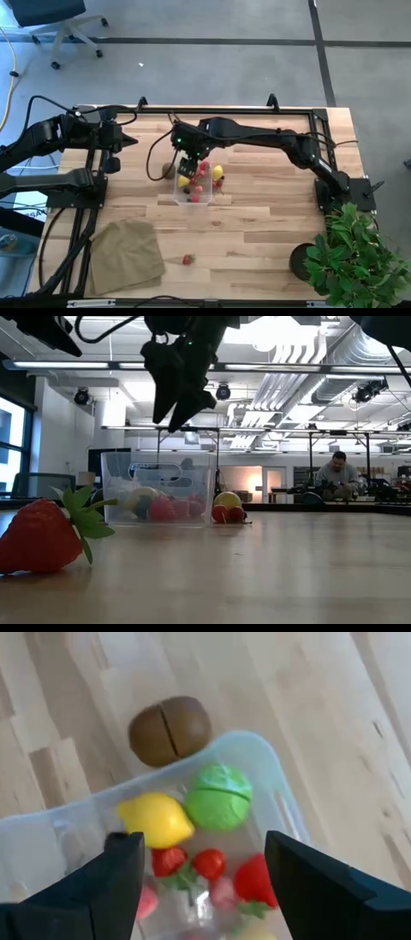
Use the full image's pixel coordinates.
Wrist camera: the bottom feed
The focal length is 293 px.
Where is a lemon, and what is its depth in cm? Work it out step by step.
Position in the image: (156, 819)
Endpoints: (142, 794), (169, 846)
Apparent size = √((169 - 142)² + (846 - 794)²) = 59 px
Real size ≈ 4.5 cm
Depth = focal length · real size / apparent size = 293 · 4.5 / 59 = 22.3 cm
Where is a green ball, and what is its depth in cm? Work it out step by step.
Position in the image: (219, 797)
Endpoints: (213, 830), (223, 764)
Apparent size = √((223 - 213)² + (830 - 764)²) = 67 px
Real size ≈ 4.9 cm
Depth = focal length · real size / apparent size = 293 · 4.9 / 67 = 21.4 cm
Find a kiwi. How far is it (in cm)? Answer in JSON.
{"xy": [168, 729], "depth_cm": 21.7}
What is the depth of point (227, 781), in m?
0.210
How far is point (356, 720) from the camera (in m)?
0.248
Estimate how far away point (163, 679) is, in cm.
26.0
